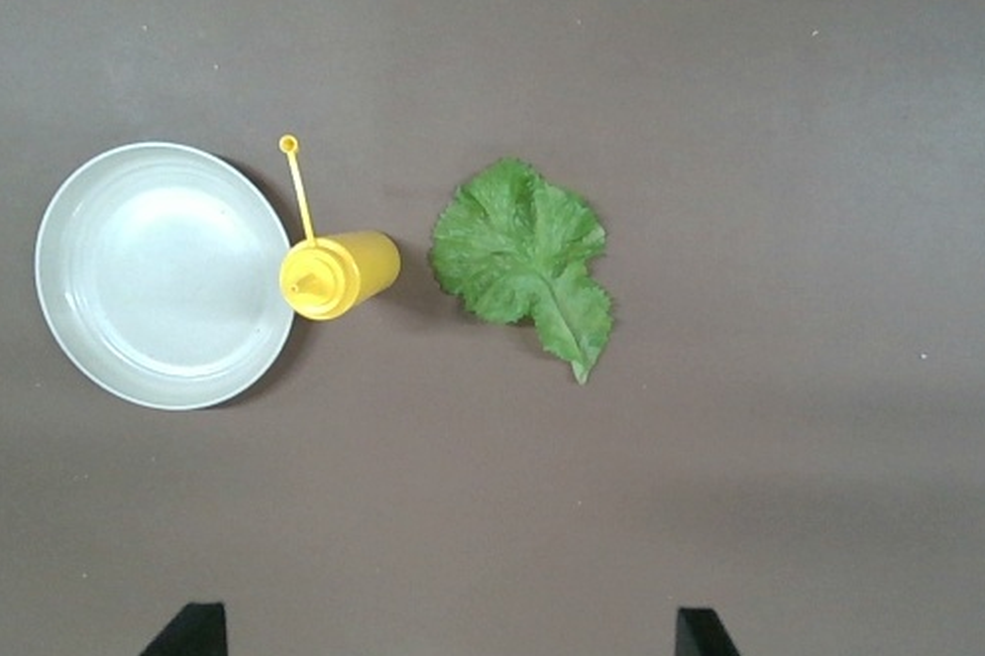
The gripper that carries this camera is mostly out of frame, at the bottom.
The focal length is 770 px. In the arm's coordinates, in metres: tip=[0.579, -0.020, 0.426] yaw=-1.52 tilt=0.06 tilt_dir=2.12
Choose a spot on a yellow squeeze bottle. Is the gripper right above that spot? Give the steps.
Yellow squeeze bottle: at (329, 274)
Where the gripper would land: (518, 342)
Offset right in the picture ≈ -0.100 m
Offset up in the picture ≈ 0.061 m
Picture right, in the arm's axes = (cos(yaw), sin(yaw)) = (cos(-1.52), sin(-1.52)) = (0.051, -0.999)
Picture up, in the arm's axes = (-sin(yaw), cos(yaw)) = (0.999, 0.051)
Move = offset right × picture right + offset up × picture up = -0.100 × (0.051, -0.999) + 0.061 × (0.999, 0.051) = (0.056, 0.103) m
New position = tip + move = (0.579, -0.020) + (0.056, 0.103) = (0.635, 0.083) m
Distance to move = √(0.056² + 0.103²) = 0.117 m
Lined up (within 0.02 m)? 0.117 ≥ 0.02, so no
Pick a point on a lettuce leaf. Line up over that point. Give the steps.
Lettuce leaf: at (518, 238)
Where the gripper would land: (518, 342)
Offset right in the picture ≈ 0.001 m
Offset up in the picture ≈ 0.079 m
Picture right, in the arm's axes = (cos(yaw), sin(yaw)) = (cos(-1.52), sin(-1.52)) = (0.051, -0.999)
Picture up, in the arm's axes = (-sin(yaw), cos(yaw)) = (0.999, 0.051)
Move = offset right × picture right + offset up × picture up = 0.001 × (0.051, -0.999) + 0.079 × (0.999, 0.051) = (0.079, 0.003) m
New position = tip + move = (0.579, -0.020) + (0.079, 0.003) = (0.658, -0.017) m
Distance to move = √(0.079² + 0.003²) = 0.079 m
Lined up to begin with (within 0.02 m)? 0.079 ≥ 0.02, so no
